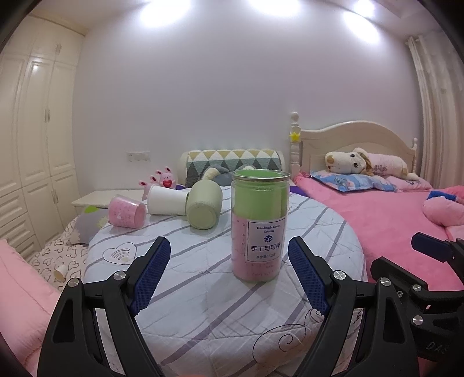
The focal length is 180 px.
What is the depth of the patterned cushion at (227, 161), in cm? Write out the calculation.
Actual span ≈ 65.2 cm
Endpoints: (186, 169), (277, 152)
Apparent span = √((277 - 186)² + (169 - 152)²) = 93 px
Depth = focal length × actual span / apparent span = 180 × 65.2 / 93 = 126.2 cm
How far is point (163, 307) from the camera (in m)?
0.154
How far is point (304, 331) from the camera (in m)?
0.124
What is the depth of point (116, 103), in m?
1.245
